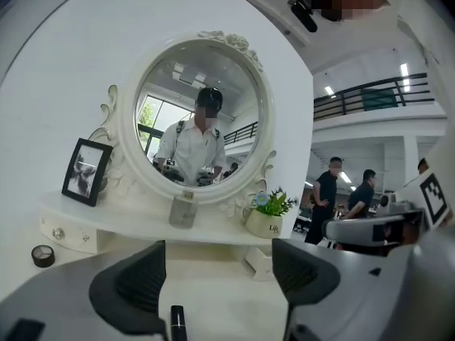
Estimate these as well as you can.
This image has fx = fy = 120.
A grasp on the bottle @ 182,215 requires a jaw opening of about 6 cm.
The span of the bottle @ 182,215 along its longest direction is 9 cm.
